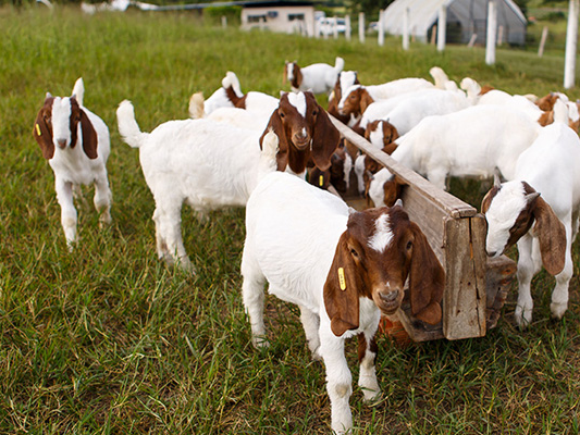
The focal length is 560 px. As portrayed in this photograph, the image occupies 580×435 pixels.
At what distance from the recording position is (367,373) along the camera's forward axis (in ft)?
9.46

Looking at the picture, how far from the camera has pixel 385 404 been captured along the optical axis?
295 centimetres

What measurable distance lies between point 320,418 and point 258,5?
138 ft

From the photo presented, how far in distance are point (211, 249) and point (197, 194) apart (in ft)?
1.94

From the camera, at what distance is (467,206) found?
8.94 ft

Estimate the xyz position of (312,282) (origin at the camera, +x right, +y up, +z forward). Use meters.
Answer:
(0.11, -0.31, 2.66)

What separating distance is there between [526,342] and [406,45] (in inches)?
654

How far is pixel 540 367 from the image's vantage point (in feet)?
10.4

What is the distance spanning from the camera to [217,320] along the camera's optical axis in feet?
11.5

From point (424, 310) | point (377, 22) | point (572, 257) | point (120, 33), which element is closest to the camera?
point (424, 310)

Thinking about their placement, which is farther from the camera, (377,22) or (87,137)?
(377,22)

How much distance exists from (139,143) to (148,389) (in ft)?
6.89

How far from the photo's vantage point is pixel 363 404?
292cm

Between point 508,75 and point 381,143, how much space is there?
931cm

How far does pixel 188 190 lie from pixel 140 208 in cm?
125

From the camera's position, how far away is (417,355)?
3106 mm

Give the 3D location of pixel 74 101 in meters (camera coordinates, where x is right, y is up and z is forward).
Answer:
(-1.67, 0.90, 4.28)

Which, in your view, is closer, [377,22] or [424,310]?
[424,310]

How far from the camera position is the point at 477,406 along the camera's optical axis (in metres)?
2.91

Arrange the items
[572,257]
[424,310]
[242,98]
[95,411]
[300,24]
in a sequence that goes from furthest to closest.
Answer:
[300,24]
[242,98]
[572,257]
[95,411]
[424,310]

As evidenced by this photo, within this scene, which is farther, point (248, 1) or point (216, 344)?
point (248, 1)

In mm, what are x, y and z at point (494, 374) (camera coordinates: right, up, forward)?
(1125, -865, 3084)

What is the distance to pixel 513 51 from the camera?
2144 cm
